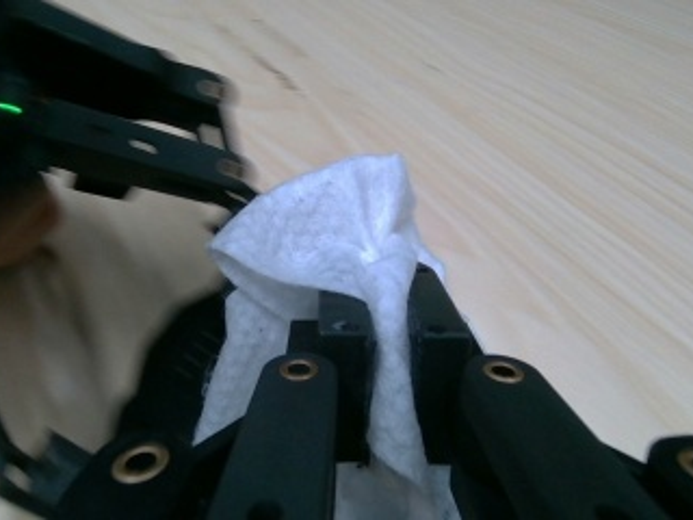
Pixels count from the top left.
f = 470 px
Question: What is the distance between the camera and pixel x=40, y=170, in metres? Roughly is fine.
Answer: About 0.10m.

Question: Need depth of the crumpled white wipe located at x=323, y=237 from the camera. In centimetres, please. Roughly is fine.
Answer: It's about 9cm away.

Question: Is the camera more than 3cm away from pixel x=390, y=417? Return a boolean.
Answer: true

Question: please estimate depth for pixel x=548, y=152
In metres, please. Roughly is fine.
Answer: About 0.23m from the camera.

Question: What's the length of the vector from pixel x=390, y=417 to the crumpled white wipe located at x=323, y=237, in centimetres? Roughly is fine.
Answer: It's about 3cm.

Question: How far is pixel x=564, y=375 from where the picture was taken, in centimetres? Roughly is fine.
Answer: It's 16cm away.

